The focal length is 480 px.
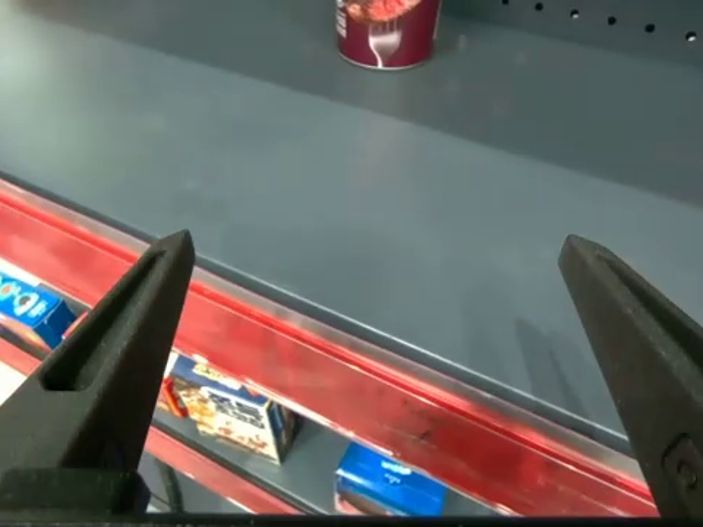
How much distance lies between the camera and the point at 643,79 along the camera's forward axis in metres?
0.292

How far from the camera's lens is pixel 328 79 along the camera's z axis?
28.9cm

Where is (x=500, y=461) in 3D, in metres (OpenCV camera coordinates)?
(0.052, 0.069, 0.168)

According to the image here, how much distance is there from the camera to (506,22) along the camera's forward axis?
35.9cm

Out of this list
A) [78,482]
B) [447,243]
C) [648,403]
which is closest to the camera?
[78,482]

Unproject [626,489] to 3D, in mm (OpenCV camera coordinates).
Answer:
(87, 72, 151)

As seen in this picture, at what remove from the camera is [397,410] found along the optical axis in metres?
0.177

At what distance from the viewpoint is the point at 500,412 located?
161 millimetres

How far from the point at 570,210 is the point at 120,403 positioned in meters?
0.203

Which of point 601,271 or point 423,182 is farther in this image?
point 423,182

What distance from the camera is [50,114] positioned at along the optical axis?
26.1cm

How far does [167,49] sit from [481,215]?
233 millimetres

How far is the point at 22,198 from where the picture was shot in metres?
0.213

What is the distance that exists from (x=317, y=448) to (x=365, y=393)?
377 mm

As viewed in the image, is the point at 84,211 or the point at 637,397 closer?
the point at 637,397

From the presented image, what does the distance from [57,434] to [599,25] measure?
0.410m

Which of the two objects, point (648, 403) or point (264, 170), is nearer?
point (648, 403)

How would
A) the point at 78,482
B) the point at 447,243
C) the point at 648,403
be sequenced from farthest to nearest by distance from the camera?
the point at 447,243 → the point at 648,403 → the point at 78,482

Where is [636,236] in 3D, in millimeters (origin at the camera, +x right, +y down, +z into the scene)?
(125, -12, 210)

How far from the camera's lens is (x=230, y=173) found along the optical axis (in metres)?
0.233

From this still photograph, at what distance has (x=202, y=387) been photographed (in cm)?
42.2

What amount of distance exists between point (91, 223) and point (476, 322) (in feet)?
0.539

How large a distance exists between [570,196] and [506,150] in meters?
0.042
